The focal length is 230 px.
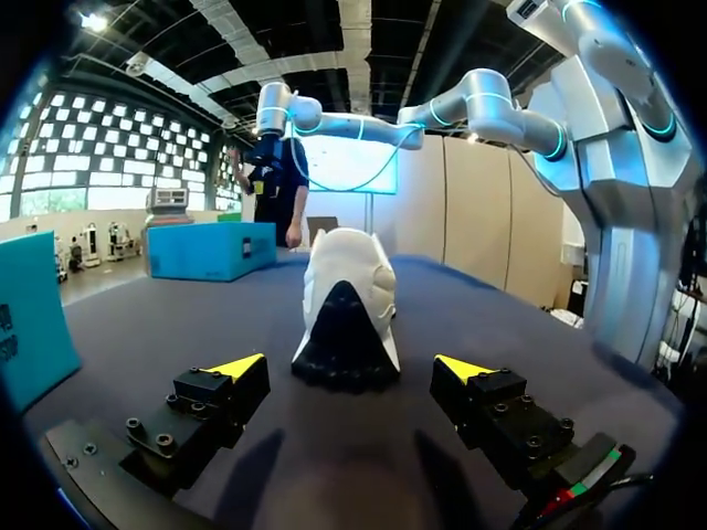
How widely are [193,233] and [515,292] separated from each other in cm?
284.3

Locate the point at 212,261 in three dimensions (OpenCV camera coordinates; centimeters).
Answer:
(-32.6, -2.1, 48.0)

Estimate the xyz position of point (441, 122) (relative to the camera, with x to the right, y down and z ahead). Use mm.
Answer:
(278, -460, 580)

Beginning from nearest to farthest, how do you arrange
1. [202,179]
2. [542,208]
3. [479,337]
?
[479,337], [542,208], [202,179]

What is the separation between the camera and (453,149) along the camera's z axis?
2003 millimetres

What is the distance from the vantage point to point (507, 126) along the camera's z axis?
364 mm

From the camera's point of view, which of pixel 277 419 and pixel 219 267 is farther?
pixel 219 267

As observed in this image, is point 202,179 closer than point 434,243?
No

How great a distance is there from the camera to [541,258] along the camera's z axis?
2.07 m

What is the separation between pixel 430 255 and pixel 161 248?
7.153 feet

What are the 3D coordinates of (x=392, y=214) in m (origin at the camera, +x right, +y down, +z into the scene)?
(0.400, -0.538, 2.203)

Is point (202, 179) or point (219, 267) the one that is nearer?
point (219, 267)

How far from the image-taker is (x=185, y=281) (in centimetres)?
47.4

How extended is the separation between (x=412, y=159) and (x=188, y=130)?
6637 millimetres

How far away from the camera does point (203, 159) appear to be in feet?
18.03

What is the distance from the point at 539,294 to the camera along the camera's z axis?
7.024 ft

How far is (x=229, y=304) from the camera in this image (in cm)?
34.8

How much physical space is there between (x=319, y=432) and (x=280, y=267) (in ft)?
2.01

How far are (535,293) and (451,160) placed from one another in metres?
1.82

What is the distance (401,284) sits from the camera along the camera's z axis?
1.716 ft

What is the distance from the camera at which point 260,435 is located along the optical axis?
0.11 m

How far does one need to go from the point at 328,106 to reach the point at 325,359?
6536 mm

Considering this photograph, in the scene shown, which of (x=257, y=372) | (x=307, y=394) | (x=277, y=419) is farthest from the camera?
(x=307, y=394)
